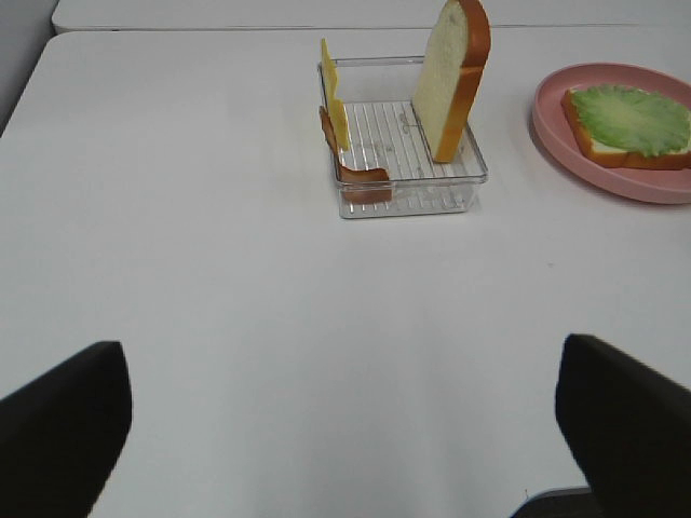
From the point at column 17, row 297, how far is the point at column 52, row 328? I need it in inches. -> Estimated: 1.8 in.
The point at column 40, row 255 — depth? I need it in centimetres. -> Roughly 44.0 cm from the viewpoint.
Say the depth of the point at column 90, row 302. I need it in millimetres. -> Somewhere near 413 mm.
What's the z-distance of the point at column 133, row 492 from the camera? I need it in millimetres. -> Somewhere near 327 mm.
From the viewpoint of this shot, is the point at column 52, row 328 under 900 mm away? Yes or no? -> Yes.
